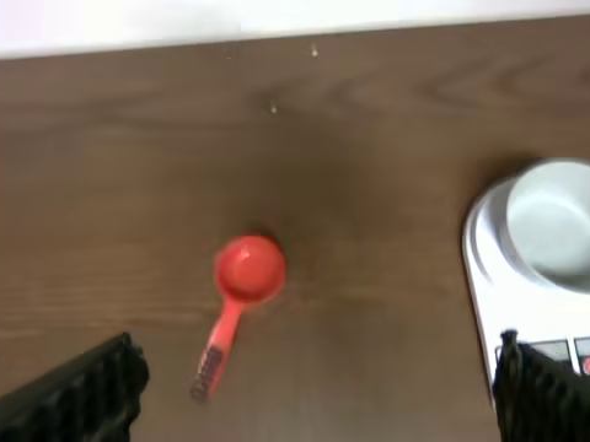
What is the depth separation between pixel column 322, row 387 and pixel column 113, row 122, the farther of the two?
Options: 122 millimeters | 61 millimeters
122 millimeters

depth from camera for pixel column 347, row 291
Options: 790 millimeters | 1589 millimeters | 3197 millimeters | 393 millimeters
393 millimeters

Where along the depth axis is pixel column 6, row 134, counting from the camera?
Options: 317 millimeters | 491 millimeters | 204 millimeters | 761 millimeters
491 millimeters

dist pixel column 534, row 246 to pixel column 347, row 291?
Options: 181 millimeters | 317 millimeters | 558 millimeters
181 millimeters

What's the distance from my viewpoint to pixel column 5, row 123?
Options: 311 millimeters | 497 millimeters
497 millimeters

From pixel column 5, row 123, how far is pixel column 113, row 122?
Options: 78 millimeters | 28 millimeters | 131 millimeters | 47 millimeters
131 millimeters

